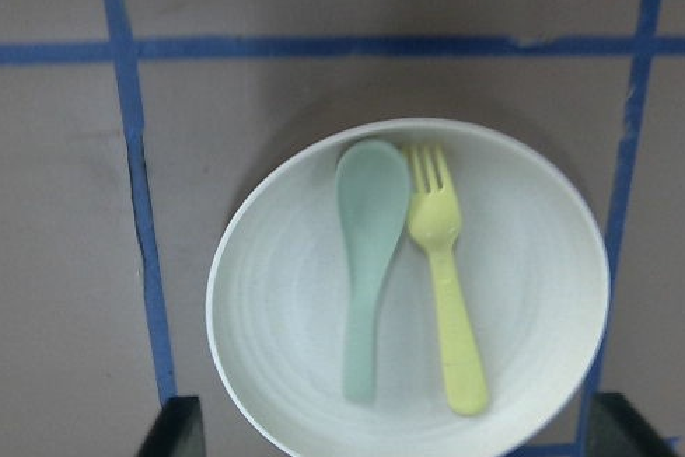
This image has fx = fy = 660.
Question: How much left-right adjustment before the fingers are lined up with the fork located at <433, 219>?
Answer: Right by 2.6 cm.

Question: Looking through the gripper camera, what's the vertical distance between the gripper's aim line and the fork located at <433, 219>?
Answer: Up by 2.3 cm.

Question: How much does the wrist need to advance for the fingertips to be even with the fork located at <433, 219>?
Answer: Around 15.9 cm.

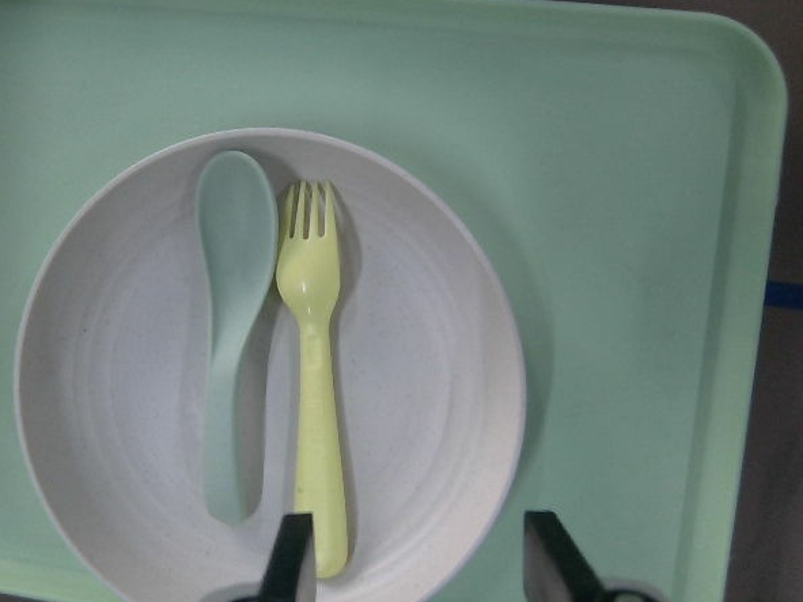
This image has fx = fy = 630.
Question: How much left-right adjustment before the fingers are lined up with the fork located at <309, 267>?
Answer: Left by 3.7 cm.

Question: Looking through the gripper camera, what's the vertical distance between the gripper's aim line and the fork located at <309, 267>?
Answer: Up by 6.9 cm.

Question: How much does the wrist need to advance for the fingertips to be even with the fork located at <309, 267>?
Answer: Around 9.5 cm.

